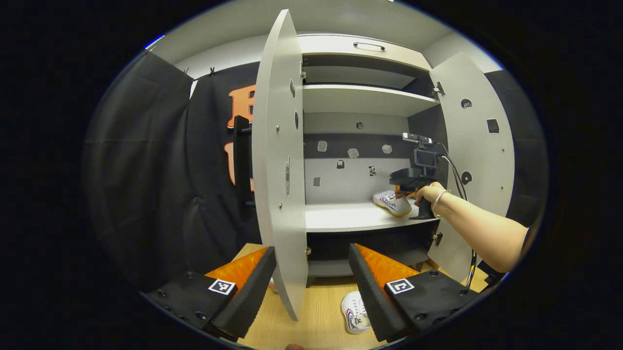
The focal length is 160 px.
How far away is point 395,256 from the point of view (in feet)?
1.471

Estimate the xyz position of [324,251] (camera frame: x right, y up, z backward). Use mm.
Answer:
(54, -318, -533)

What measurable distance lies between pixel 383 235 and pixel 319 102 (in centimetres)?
69.3

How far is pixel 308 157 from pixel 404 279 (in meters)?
0.611

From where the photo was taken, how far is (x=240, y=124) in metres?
0.157

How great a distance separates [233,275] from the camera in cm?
8.3

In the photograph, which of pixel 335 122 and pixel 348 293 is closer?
pixel 348 293

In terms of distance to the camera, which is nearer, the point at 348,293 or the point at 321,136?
the point at 348,293

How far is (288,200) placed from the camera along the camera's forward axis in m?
0.211

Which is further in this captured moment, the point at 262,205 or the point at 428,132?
the point at 428,132

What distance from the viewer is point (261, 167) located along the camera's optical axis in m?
0.133

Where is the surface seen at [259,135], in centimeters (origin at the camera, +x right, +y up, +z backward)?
(-4.6, 4.4, -13.0)

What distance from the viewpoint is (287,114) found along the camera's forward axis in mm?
208

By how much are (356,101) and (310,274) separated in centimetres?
68.9

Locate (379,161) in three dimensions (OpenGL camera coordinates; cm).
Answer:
(31.0, 8.5, -64.2)

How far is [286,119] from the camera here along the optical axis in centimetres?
20.0

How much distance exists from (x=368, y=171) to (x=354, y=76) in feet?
1.620

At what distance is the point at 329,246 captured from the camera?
0.570 m

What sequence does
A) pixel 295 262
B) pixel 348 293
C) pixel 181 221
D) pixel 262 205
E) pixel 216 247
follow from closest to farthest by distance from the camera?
pixel 262 205 → pixel 295 262 → pixel 348 293 → pixel 181 221 → pixel 216 247

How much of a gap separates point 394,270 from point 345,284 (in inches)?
20.85

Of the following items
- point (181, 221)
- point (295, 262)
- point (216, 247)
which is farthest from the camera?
point (216, 247)

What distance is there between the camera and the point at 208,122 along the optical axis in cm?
75.8

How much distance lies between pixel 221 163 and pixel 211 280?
867 millimetres
